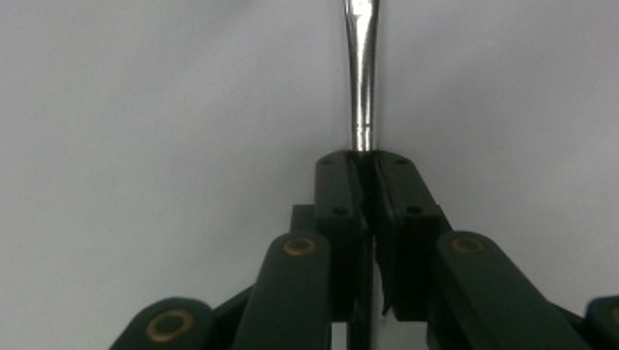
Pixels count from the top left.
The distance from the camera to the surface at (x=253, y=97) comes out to 4.0in.
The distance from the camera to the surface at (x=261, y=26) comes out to 3.9in.
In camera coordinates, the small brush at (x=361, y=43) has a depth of 3.8in.
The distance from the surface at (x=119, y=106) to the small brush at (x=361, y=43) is 2.6in.
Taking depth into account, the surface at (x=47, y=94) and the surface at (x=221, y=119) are 1.8in apart.
